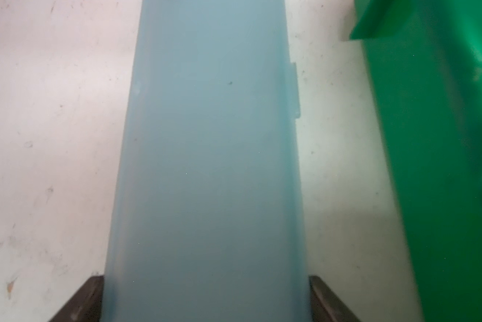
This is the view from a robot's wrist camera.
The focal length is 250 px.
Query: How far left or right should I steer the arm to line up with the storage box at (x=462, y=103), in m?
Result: right 0.062 m
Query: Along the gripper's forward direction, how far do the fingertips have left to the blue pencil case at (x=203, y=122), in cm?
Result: 4.9 cm
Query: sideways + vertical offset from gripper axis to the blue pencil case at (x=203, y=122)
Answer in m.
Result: left 0.005 m / up 0.047 m
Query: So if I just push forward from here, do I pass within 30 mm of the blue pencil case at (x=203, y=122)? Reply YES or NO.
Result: NO
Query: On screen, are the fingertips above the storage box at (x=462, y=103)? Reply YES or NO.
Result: NO
